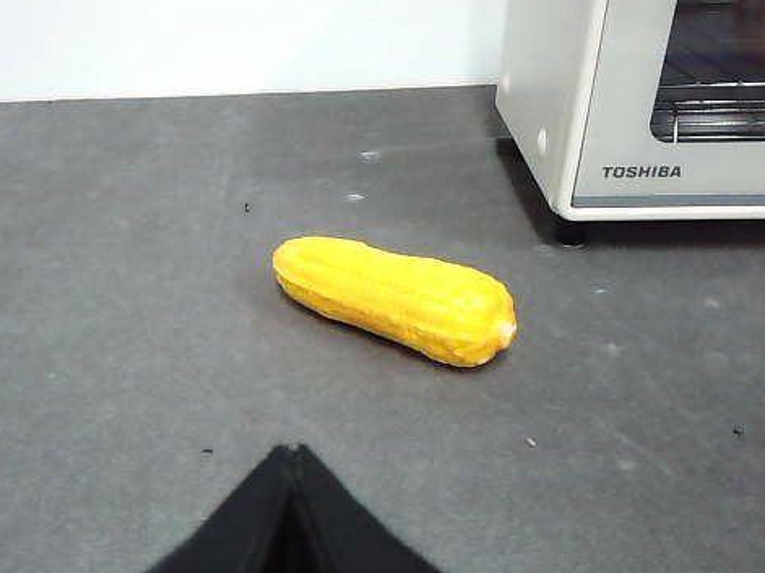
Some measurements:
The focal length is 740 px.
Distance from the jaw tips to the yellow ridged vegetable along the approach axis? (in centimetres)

22 cm

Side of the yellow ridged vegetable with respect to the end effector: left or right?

Right

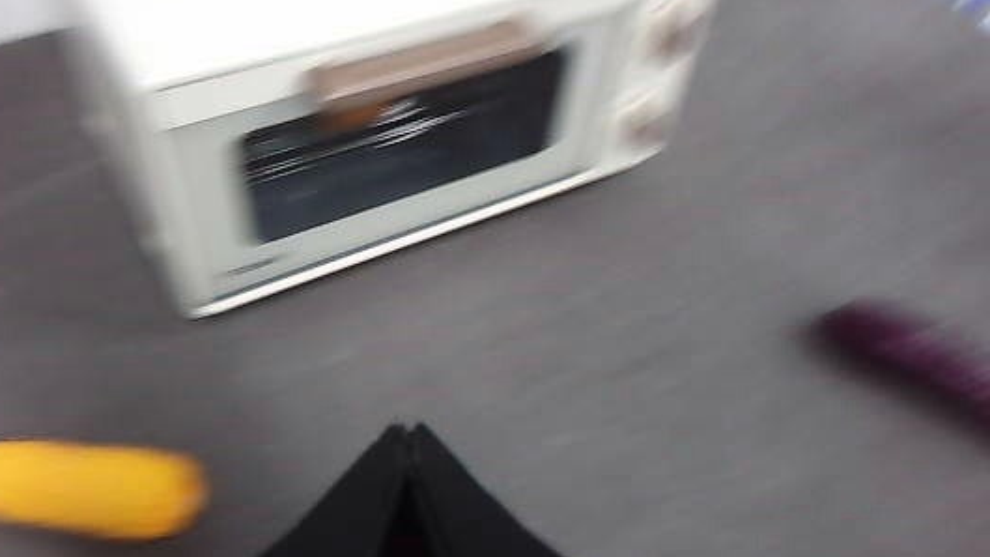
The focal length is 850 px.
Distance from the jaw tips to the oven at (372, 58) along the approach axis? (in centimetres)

33 cm

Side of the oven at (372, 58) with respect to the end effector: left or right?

Left

